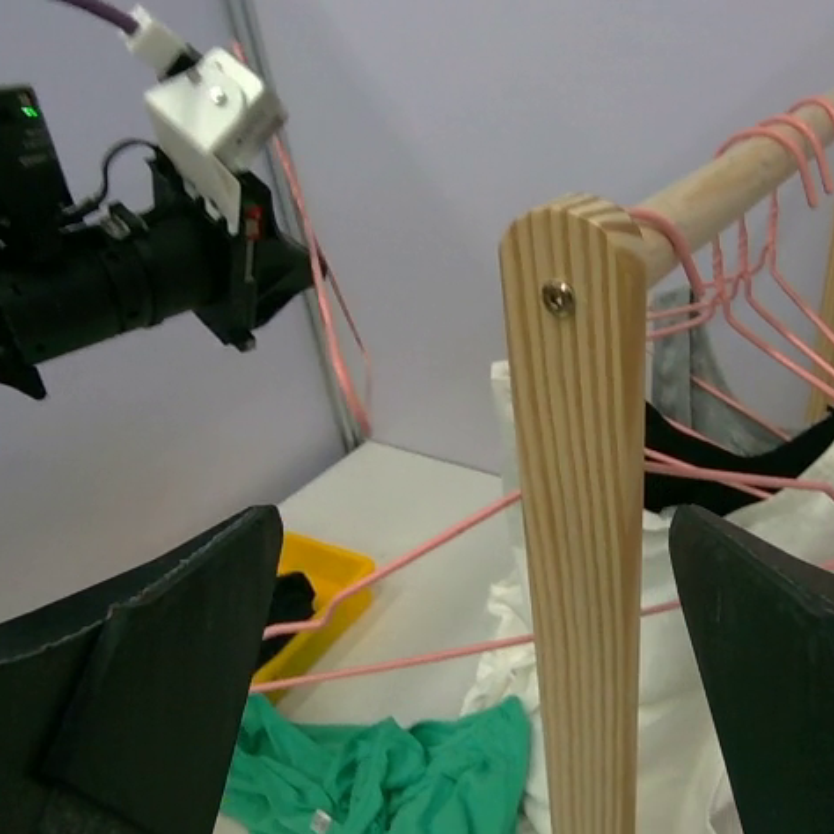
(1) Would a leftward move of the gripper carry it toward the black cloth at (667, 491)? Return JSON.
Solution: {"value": false}
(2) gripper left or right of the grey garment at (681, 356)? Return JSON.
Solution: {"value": "left"}
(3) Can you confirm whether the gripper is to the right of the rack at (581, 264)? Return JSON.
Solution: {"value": false}
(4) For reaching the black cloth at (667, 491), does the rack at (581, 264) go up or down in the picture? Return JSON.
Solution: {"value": "down"}
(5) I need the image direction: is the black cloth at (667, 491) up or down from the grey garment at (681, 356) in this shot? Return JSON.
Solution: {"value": "down"}
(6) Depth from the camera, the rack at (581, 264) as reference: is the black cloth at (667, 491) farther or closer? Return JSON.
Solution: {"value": "farther"}
